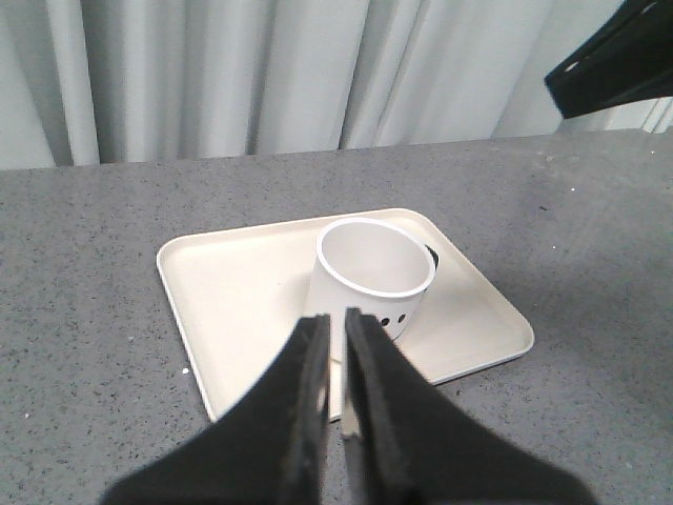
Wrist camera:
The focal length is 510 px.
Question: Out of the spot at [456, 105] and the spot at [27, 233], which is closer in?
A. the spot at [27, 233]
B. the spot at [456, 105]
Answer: A

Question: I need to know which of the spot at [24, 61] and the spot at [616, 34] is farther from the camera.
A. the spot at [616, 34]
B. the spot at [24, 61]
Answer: B

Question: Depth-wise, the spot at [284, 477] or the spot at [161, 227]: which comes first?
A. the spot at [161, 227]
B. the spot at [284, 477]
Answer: B

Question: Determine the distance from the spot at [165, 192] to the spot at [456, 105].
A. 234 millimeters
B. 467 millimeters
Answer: B

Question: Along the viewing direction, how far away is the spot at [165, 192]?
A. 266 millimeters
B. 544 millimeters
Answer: B

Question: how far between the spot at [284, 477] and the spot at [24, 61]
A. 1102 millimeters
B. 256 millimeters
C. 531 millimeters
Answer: C

